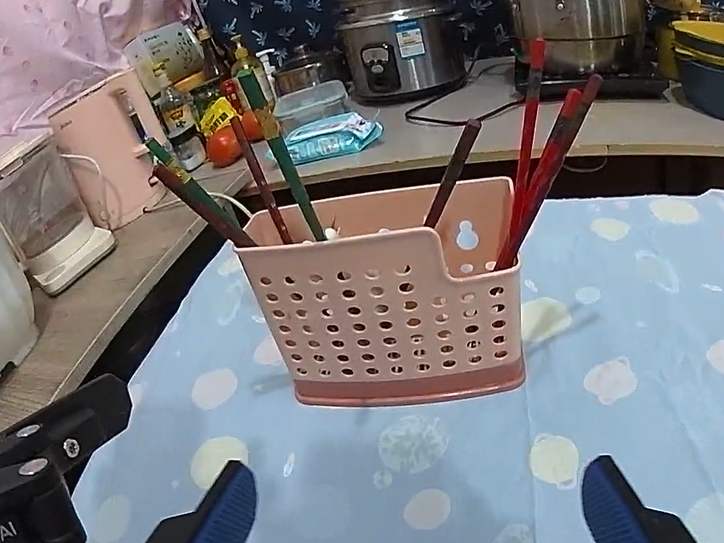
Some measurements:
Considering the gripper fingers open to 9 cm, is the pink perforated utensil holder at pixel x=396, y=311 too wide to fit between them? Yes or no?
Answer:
Yes.
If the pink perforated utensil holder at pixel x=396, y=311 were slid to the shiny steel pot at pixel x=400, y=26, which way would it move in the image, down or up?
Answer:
up
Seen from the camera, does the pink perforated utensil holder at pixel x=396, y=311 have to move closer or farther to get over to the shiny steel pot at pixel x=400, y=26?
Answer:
farther
